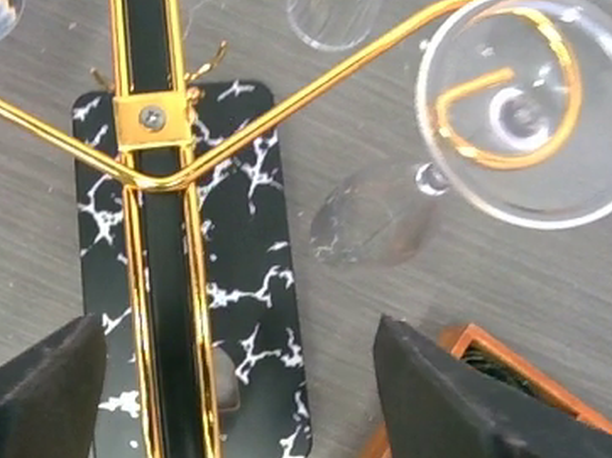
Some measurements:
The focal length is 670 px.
How far is the point at <469, 428> from the point at <475, 441> in mm?
3 mm.
How far is the point at <491, 350> from the point at <359, 394>?
Options: 92 mm | 152 mm
92 mm
How far is the point at <511, 457> from the point at <382, 310>?
Options: 397 mm | 211 mm
397 mm
Estimate the distance between the camera and the point at <359, 394>.
Options: 455 mm | 301 mm
455 mm
I want to know how far the point at <382, 310> is from the camera.
Options: 469 mm | 330 mm | 232 mm | 668 mm
469 mm
How far does the point at <511, 457> lie from the point of view of this shot?
Options: 160 mm | 75 mm
75 mm
The point at <469, 428> — depth?
Options: 171 mm | 88 mm
88 mm
please estimate depth for the point at <491, 350>
Options: 968 mm | 283 mm | 427 mm | 643 mm
427 mm
